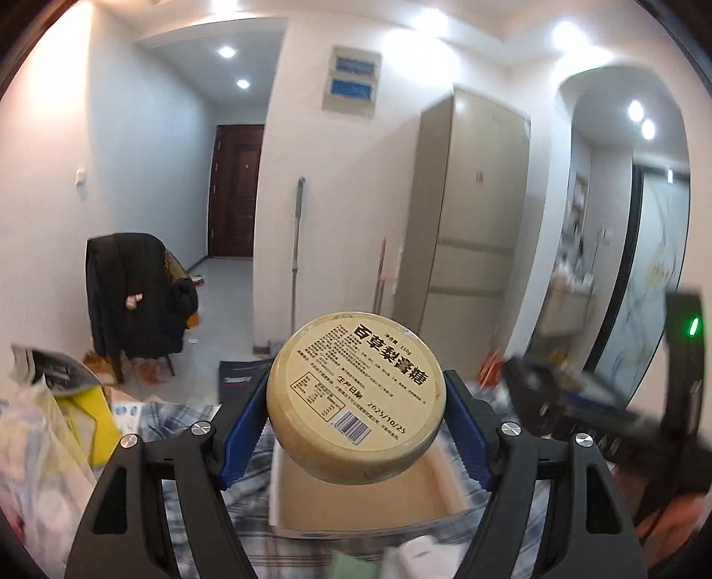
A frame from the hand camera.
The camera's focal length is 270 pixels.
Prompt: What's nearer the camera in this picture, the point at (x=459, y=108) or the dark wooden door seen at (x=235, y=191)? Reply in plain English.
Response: Going with the point at (x=459, y=108).

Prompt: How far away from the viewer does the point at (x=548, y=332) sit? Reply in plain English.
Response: 1.75 metres from the camera.

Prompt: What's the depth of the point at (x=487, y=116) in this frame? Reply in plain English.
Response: Its depth is about 1.04 metres.

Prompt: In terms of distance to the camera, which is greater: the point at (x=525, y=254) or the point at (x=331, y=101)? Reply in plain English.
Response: Looks like the point at (x=525, y=254).

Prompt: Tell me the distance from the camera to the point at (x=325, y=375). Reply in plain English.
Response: The camera is 0.09 metres from the point at (x=325, y=375).

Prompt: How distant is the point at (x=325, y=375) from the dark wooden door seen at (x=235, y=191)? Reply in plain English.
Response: That's roughly 4.38 metres.

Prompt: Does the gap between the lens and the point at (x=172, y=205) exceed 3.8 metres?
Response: no

